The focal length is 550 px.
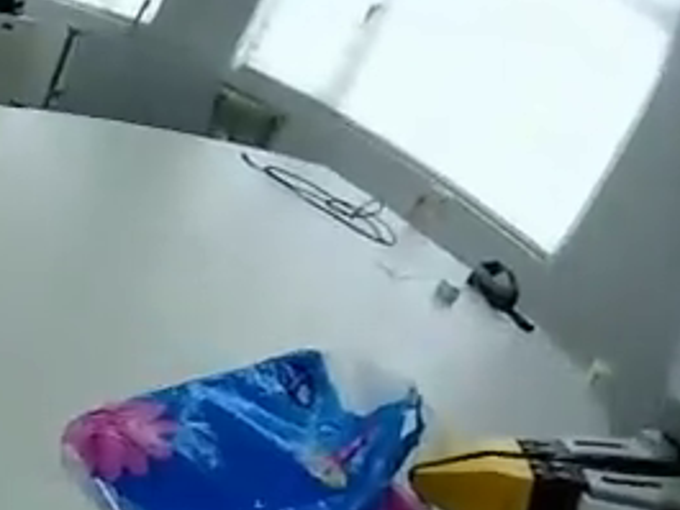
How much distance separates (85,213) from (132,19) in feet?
9.524

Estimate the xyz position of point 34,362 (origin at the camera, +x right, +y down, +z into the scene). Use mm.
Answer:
(-204, 67, 316)

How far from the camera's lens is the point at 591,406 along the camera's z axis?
1190mm

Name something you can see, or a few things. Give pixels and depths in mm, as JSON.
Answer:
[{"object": "blue tissue pack", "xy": [255, 485], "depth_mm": 135}]

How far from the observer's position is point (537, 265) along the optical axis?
6.813 ft

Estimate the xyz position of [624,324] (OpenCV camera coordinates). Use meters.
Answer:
(1.142, 0.190, 1.923)

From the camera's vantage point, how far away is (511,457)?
19.2 centimetres

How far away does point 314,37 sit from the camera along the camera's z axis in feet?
8.171

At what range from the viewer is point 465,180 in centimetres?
223.8

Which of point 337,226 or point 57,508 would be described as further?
point 337,226

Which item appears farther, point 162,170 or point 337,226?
point 337,226

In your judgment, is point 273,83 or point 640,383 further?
point 273,83

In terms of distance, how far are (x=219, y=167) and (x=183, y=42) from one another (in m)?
1.998

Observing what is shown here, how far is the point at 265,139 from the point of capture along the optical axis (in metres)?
2.501

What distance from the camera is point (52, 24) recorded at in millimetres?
3047

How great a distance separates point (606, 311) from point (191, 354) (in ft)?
6.360

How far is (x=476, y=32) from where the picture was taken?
217.6 centimetres

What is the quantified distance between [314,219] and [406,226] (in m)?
0.650
